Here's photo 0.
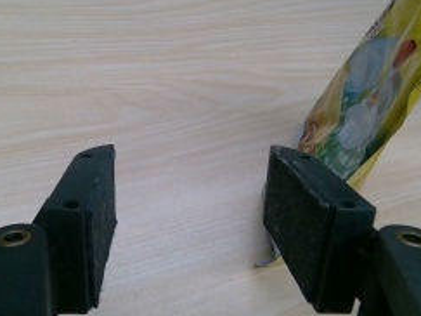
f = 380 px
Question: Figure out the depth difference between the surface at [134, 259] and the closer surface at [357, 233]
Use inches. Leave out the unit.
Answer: 3.1

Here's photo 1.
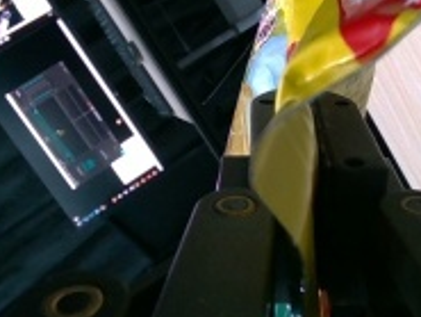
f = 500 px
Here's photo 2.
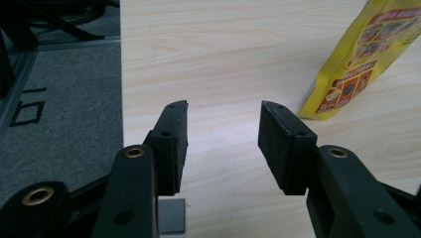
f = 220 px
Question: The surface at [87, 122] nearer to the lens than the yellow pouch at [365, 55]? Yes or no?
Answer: No

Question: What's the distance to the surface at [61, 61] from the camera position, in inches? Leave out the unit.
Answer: 46.2

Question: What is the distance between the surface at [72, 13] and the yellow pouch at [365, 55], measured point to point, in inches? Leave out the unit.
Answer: 68.0

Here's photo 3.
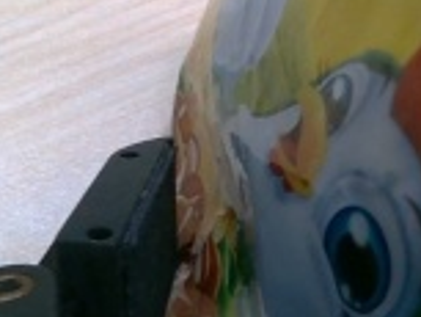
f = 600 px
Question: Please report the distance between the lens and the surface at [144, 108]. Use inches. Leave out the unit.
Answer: 6.3

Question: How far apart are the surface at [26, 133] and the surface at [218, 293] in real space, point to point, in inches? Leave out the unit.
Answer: 2.9

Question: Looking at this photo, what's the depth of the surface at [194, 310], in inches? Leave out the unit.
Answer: 3.9

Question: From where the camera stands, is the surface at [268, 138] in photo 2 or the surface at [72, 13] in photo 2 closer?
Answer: surface at [268, 138] in photo 2

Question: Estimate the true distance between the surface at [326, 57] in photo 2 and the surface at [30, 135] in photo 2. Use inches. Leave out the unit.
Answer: 43.8

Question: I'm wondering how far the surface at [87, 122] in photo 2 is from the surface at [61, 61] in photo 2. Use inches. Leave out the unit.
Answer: 19.2

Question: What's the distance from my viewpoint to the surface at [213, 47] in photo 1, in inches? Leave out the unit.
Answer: 72.2

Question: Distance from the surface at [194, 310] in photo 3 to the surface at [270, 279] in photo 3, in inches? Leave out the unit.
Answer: 1.0

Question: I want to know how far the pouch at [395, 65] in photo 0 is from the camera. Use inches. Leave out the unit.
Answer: 6.7

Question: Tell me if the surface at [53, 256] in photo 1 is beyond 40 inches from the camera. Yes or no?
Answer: Yes

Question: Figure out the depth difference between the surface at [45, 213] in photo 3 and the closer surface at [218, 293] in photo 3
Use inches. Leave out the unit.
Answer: 1.7

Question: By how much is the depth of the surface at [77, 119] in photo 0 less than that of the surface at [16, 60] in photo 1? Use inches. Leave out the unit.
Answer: 60.2

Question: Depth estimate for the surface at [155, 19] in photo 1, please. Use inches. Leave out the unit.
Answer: 80.6

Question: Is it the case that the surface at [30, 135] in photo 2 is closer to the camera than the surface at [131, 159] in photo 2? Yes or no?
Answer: No

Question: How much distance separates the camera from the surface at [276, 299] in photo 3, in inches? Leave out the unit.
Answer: 3.0

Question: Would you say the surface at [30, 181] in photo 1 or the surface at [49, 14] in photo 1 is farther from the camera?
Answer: surface at [30, 181] in photo 1

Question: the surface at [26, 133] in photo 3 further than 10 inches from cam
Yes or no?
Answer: No

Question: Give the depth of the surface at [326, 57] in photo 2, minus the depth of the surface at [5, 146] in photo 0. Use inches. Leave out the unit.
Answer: 2.9

